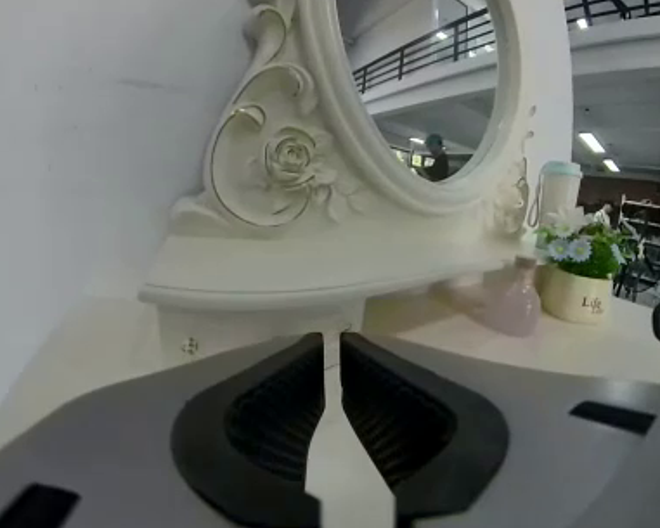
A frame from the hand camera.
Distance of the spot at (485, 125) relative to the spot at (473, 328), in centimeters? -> 40.7 cm
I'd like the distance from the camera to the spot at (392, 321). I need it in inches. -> 13.3 in
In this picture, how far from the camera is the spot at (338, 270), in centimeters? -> 23.9 cm
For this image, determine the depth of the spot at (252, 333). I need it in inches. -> 7.2 in
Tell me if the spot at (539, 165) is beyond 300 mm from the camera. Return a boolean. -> True
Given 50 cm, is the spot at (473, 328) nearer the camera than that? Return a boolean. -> True
